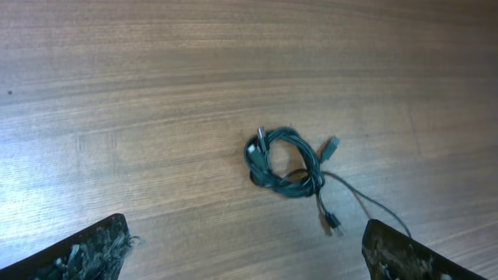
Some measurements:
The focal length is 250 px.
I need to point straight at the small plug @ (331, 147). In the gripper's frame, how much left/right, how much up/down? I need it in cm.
11.4 cm right, 9.1 cm down
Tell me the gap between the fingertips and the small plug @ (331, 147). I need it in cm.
about 28.2 cm
